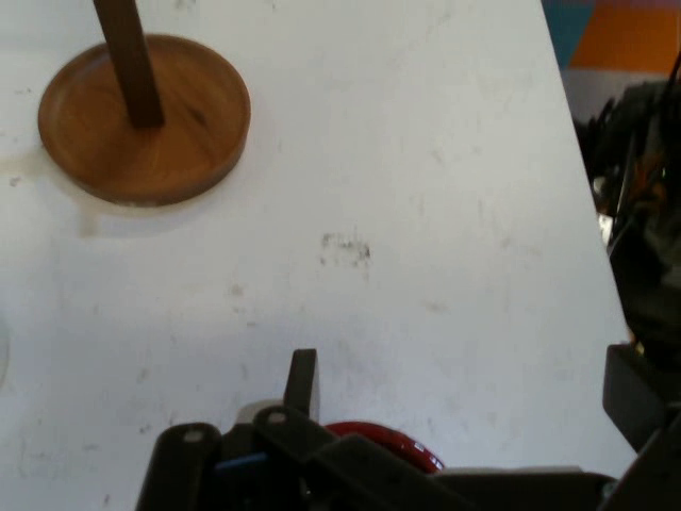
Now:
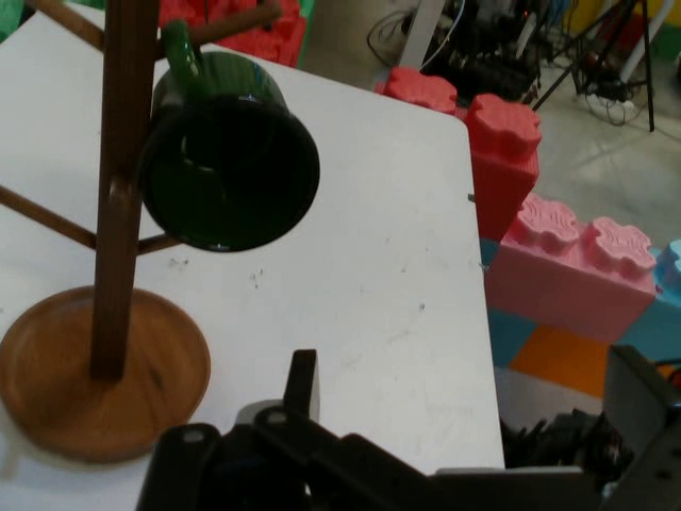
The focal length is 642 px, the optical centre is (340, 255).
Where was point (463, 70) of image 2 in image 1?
out of view
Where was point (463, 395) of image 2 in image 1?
[519, 66]
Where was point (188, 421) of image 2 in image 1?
[242, 150]
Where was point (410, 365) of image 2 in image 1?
[456, 50]
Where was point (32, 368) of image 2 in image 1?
[75, 132]
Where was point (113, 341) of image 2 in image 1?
[139, 80]
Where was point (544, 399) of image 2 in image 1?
[610, 90]
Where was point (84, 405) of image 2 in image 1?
[137, 154]
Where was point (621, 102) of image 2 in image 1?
out of view
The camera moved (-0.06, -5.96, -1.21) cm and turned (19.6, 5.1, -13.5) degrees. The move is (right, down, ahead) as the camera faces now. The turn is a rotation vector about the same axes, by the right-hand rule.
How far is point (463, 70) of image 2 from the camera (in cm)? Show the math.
In image 1: out of view, so can't triangulate
Depth by eye ≈ 212.8 cm
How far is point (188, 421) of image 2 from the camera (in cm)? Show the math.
In image 1: (242, 150)
Lens distortion: small
Corrected for the turn = (242, 150) rotated by (-19.6, -5.1, 13.5) degrees = (185, 343)
Parallax in y = 343 - 421 = -78 px
Pixels from centre = 343 - 255 = 88 px
Depth = (focal length · move down - pixels from centre · move ahead) / parallax = (642 · (-5.96) - 88 · (-1.21)) / (-78) = (-3826.32 - (-106.48)) / (-78) = -3719.84 / (-78) = 47.7 cm
